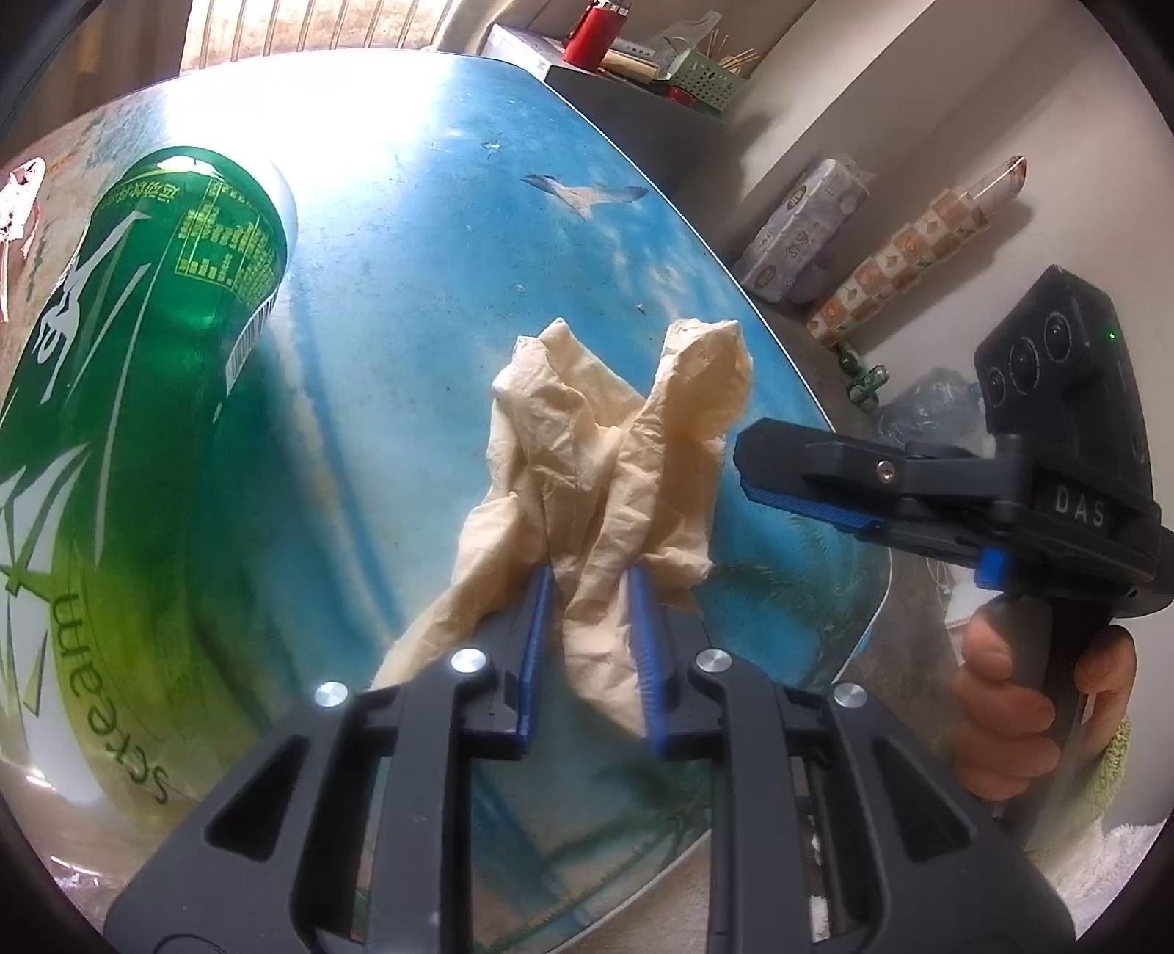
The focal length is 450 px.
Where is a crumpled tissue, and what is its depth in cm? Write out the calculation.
Position in the image: (608, 470)
Edges: (490, 477), (711, 566)
Size in the image = sqrt((711 - 490)^2 + (566 - 477)^2) = 238 px
Physical size: about 6.2 cm
Distance = focal length * physical size / size in the image = 450 * 6.2 / 238 = 11.7 cm
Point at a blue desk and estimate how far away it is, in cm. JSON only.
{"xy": [412, 293], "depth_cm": 14.5}
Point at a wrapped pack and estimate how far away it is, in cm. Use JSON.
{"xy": [807, 219], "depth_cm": 107.1}
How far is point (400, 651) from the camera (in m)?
0.094
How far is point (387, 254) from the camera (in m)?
0.147
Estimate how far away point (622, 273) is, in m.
0.206
